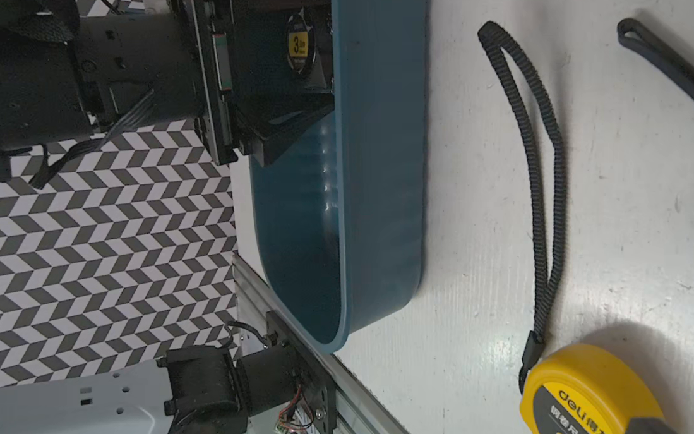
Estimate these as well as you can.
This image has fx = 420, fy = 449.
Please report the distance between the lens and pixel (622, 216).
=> About 15.3 centimetres
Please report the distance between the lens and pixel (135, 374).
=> About 44.0 centimetres
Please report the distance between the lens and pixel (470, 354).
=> About 24.2 centimetres
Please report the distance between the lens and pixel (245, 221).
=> About 62.1 centimetres
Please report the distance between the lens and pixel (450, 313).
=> About 25.1 centimetres
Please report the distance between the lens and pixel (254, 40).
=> About 23.0 centimetres
